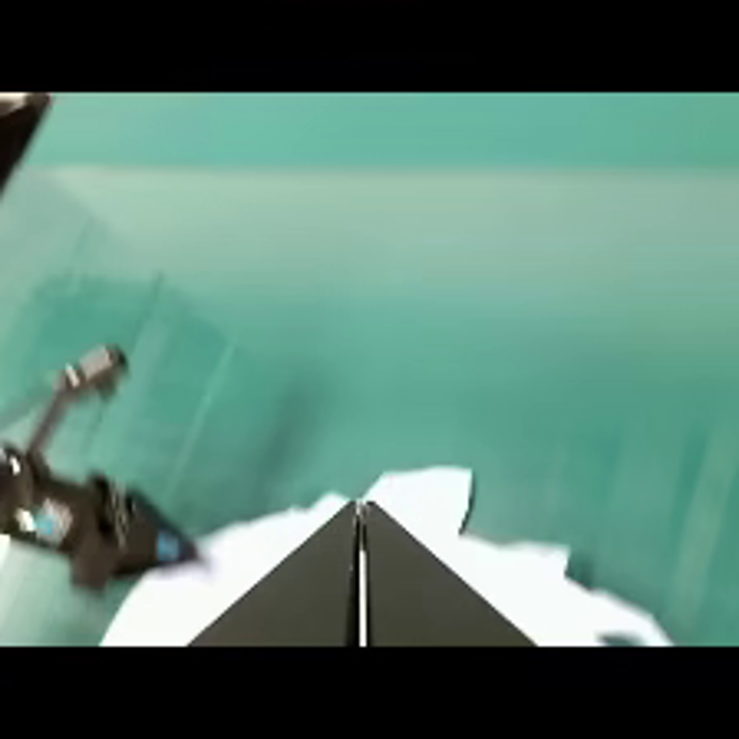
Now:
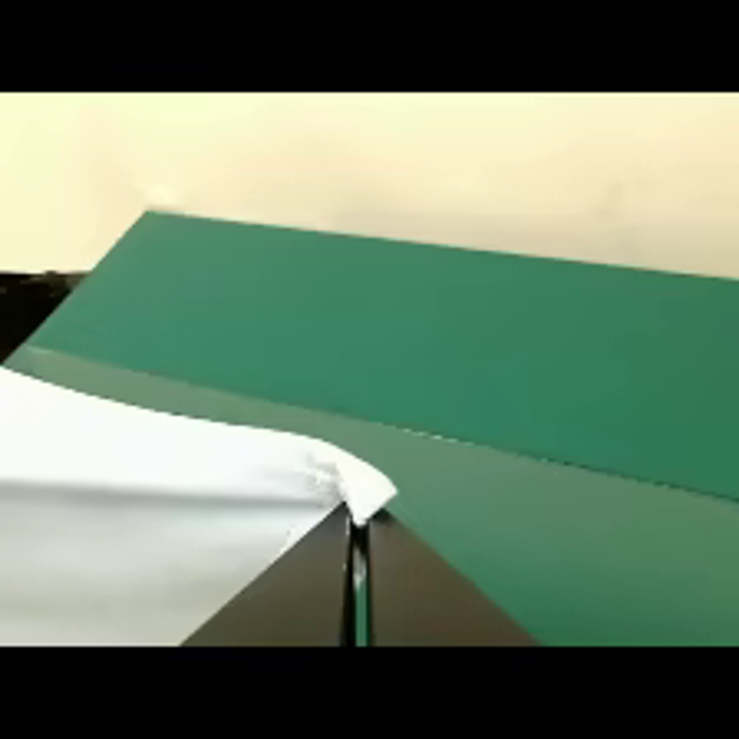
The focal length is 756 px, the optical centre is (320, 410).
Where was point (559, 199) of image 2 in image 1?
out of view
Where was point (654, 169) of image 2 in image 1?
out of view
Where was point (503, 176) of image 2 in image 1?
out of view
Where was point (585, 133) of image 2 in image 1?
out of view
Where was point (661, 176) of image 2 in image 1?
out of view
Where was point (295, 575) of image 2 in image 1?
on the gripper
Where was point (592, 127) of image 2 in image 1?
out of view
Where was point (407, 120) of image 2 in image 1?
out of view
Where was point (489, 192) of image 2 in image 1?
out of view
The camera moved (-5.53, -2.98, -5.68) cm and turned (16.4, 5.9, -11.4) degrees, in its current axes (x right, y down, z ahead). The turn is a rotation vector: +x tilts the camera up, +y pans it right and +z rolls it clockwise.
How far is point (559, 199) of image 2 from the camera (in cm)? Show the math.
In image 1: out of view, so can't triangulate
Depth by eye ~ 92.7 cm
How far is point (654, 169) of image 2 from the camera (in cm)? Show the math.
In image 1: out of view, so can't triangulate
Depth by eye ~ 86.0 cm
